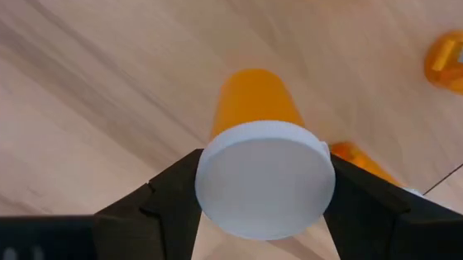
**Could you tell me the width of the white cap at pixel (265,178) (inches)? Just the number.**
1.7

